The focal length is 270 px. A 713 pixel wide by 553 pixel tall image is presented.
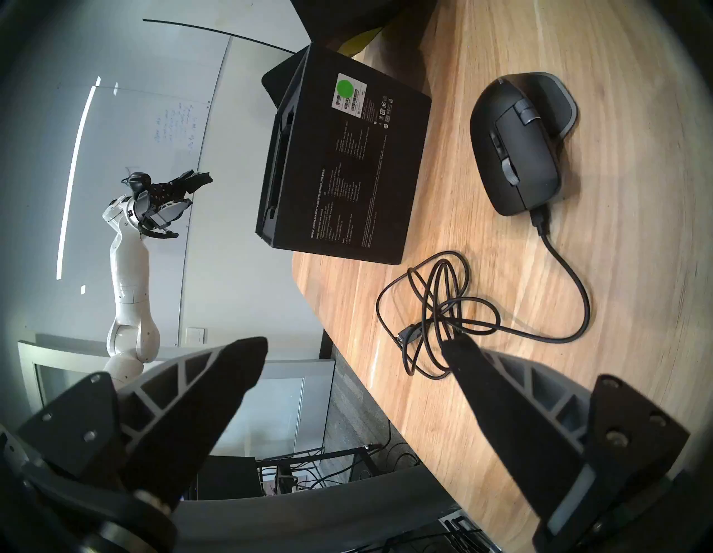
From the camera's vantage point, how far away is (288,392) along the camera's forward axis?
7.307ft

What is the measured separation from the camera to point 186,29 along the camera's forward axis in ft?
5.17

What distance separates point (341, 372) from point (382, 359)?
78.59 inches

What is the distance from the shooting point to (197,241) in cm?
184.8

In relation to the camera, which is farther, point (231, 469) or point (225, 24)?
point (225, 24)

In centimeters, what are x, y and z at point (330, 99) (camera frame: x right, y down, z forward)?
(-2.3, -17.0, 25.8)

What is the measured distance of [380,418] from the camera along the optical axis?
161.4 cm

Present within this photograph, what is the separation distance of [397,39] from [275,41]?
1.81 m

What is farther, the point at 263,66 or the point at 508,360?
the point at 263,66

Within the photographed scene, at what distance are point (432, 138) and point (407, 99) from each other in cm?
5.3

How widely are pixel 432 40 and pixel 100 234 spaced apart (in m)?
2.20

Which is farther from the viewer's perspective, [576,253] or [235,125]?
[235,125]

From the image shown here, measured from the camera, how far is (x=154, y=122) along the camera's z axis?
162.0cm

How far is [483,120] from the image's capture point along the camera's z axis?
0.18 metres

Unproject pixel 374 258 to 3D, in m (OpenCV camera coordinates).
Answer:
(0.025, -0.012, 0.312)

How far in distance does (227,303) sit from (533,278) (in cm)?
211.7

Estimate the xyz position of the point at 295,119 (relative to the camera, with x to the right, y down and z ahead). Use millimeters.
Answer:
(-55, -143, 249)

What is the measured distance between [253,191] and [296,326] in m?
1.12

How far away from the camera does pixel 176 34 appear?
61.31 inches

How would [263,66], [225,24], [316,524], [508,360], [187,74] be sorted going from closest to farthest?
[508,360] < [316,524] < [225,24] < [187,74] < [263,66]

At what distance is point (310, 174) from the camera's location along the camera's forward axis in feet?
0.87

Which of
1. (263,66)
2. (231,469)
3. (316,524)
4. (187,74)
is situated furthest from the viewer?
(263,66)

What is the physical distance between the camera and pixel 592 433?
0.144ft
